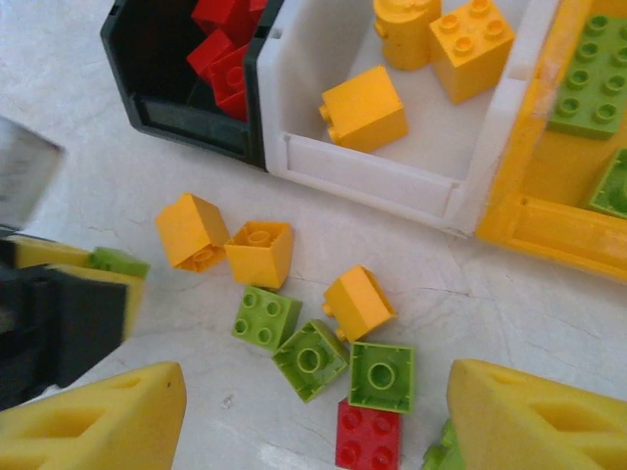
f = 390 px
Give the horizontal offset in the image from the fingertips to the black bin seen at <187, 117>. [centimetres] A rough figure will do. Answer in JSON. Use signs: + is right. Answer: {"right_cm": -8}
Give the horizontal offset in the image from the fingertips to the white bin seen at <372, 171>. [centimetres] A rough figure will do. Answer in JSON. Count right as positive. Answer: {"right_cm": 3}
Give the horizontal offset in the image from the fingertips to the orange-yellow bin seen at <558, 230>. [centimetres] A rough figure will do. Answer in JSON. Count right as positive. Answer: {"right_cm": 10}
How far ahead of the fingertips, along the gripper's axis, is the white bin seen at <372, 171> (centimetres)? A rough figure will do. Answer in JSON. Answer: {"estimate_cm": 12}
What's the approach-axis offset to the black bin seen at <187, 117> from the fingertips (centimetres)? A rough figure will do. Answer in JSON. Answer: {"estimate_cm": 19}
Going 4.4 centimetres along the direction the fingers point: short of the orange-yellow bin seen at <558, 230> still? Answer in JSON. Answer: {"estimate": true}
